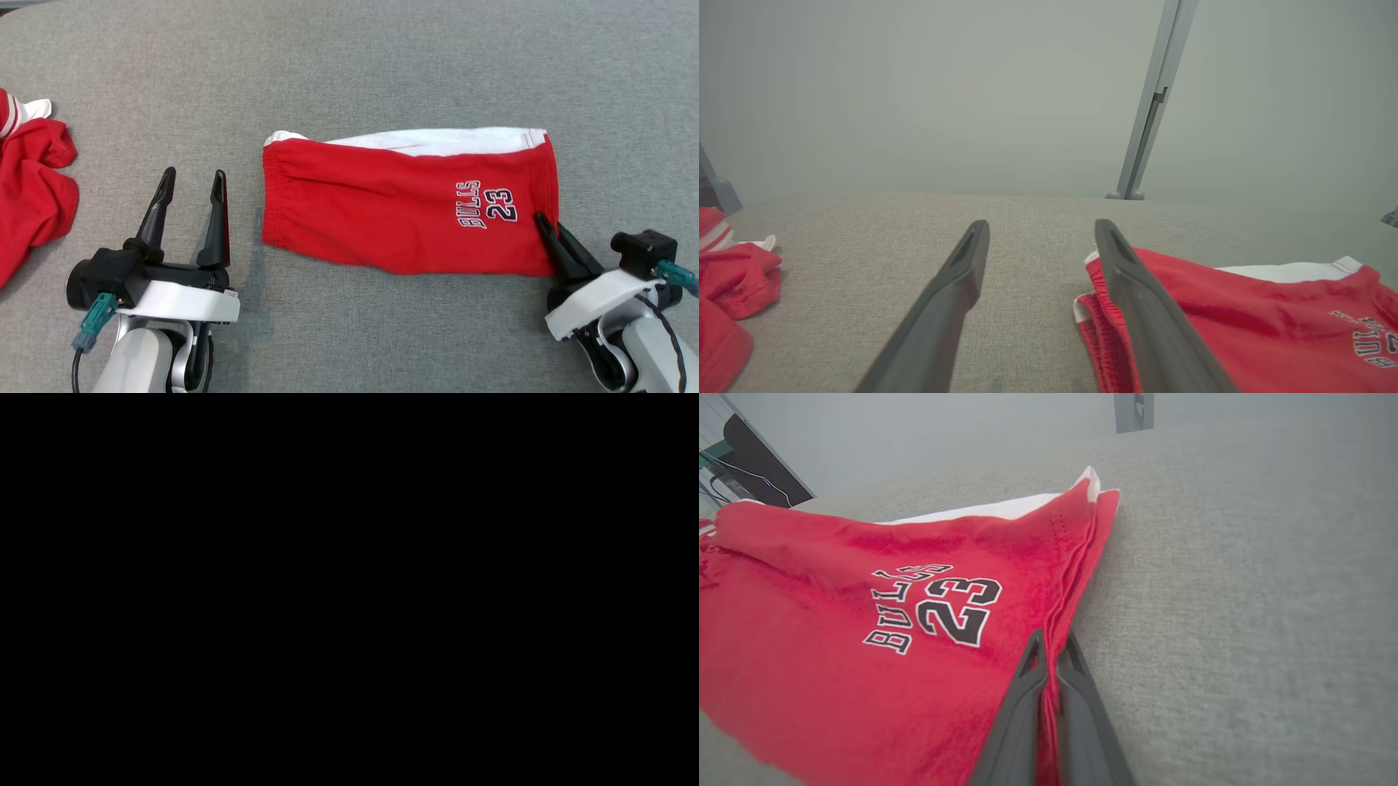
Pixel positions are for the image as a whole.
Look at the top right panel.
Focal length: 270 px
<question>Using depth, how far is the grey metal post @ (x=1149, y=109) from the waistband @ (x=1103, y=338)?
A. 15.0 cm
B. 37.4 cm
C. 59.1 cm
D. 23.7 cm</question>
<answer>C.</answer>
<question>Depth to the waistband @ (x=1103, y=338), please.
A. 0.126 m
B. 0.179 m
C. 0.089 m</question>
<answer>B.</answer>
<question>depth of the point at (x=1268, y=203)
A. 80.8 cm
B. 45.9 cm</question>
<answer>A.</answer>
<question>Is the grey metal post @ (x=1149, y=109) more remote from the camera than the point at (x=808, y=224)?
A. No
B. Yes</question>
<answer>B.</answer>
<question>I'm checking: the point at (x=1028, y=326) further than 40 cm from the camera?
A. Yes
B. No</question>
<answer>B.</answer>
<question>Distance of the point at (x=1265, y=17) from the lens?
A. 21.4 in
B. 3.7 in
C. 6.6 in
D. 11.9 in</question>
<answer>A.</answer>
